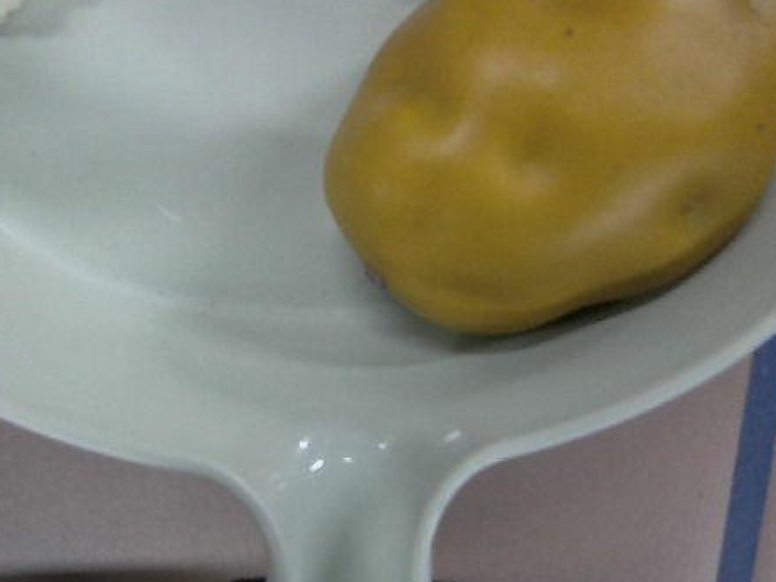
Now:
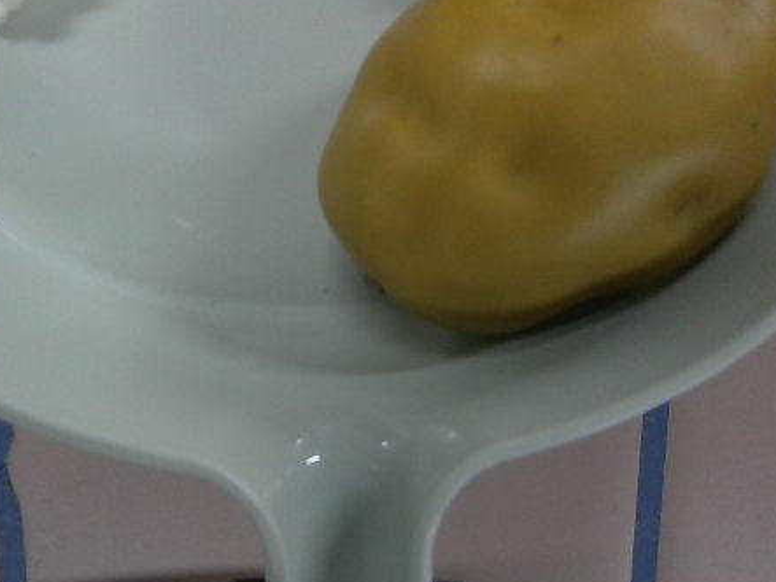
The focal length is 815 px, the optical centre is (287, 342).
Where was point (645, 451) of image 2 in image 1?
[750, 417]
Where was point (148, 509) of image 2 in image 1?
[26, 477]
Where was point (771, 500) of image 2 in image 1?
out of view
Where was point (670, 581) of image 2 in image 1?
out of view
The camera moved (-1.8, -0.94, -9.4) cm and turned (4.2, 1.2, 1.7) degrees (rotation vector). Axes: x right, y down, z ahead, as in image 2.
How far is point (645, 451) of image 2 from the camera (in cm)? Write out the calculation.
Same point in image 1: (750, 417)
Lens distortion: small
With the camera's turn undone = (750, 417) rotated by (-4.2, -1.2, -1.7) degrees = (735, 463)
Shift in x = 735 - 645 = 90 px
Pixels from centre = 735 - 287 = 448 px
Depth = (focal length · move right - pixels from centre · move ahead) / shift = (815 · (-1.8) - 448 · (-9.4)) / 90 = (-1467 - (-4211.2)) / 90 = 2744.2 / 90 = 30.5 cm
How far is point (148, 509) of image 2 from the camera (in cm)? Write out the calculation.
Same point in image 1: (26, 477)
Lens distortion: small
With the camera's turn undone = (26, 477) rotated by (-4.2, -1.2, -1.7) degrees = (8, 549)
Shift in x = 8 - 148 = -140 px
Pixels from centre = 8 - 287 = -279 px
Depth = (focal length · move right - pixels from centre · move ahead) / shift = (815 · (-1.8) - (-279) · (-9.4)) / (-140) = (-1467 - 2622.6) / (-140) = -4089.6 / (-140) = 29.2 cm
